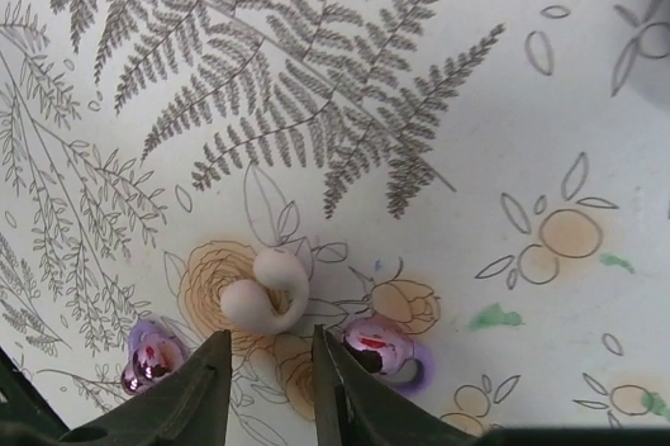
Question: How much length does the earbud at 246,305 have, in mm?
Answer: I'd guess 28 mm.

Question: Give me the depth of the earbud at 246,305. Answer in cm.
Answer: 15.0 cm from the camera.

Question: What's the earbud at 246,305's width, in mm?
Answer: Best guess: 18 mm.

